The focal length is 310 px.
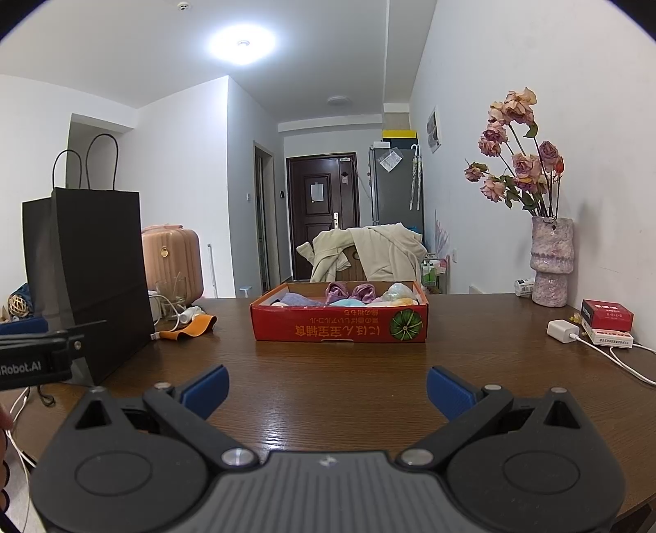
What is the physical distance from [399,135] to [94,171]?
393.6 cm

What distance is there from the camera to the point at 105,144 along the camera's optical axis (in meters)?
2.811

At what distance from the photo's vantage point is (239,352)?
52.1 cm

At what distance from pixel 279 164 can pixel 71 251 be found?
4.621 metres

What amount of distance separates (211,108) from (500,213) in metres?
2.956

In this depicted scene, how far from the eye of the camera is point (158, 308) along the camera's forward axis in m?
0.694

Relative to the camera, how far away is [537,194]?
0.604 m

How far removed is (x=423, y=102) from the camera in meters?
2.375

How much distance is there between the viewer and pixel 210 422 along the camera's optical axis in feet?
1.053

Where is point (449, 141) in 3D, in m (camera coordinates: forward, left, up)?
(1.758, -0.809, 1.042)

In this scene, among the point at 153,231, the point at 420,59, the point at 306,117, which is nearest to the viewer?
the point at 153,231

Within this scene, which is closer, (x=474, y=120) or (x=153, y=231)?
(x=153, y=231)

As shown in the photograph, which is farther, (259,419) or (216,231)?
(216,231)

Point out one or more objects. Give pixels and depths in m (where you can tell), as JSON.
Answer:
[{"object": "orange cloth strip", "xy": [193, 326], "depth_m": 0.631}, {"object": "white charger", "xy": [564, 330], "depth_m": 0.437}, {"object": "tall black paper bag", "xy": [88, 279], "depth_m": 0.385}, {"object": "red cardboard box", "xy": [340, 324], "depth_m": 0.534}, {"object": "red packet", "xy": [607, 314]}]

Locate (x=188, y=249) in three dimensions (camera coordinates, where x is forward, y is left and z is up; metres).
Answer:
(0.806, 0.407, 0.135)

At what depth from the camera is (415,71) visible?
238.0 centimetres

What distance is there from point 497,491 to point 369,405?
1.062 feet

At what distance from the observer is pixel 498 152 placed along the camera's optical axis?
71.5 cm
